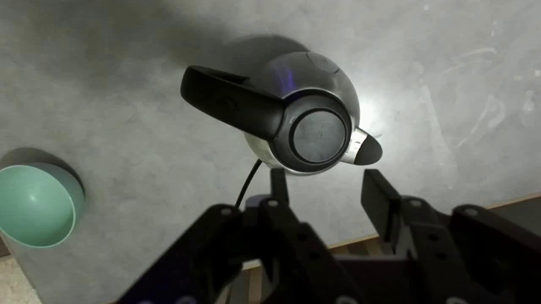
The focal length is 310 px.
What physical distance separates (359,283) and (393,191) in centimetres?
6.4

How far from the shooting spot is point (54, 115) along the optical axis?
1.743 ft

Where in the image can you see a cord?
(248, 182)

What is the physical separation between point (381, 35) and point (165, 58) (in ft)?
1.12

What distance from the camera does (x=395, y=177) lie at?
0.54 meters

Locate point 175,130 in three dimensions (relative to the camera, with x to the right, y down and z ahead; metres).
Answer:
(-0.165, -0.040, 0.533)

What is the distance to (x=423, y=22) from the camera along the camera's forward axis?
0.47 meters

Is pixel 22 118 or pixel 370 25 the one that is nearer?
pixel 370 25

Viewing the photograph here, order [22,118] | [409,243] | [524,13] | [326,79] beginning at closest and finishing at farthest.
[409,243] → [326,79] → [524,13] → [22,118]

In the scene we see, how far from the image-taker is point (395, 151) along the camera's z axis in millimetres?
531

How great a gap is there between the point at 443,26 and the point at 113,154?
1.901 feet

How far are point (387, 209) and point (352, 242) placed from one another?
48.2cm

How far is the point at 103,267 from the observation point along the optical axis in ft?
2.03

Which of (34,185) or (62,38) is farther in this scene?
(34,185)

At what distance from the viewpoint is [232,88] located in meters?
0.29

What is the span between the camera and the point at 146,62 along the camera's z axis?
0.50 metres

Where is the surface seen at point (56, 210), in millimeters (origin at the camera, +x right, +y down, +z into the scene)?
(-389, 103, 564)

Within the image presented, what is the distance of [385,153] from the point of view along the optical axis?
20.93 inches
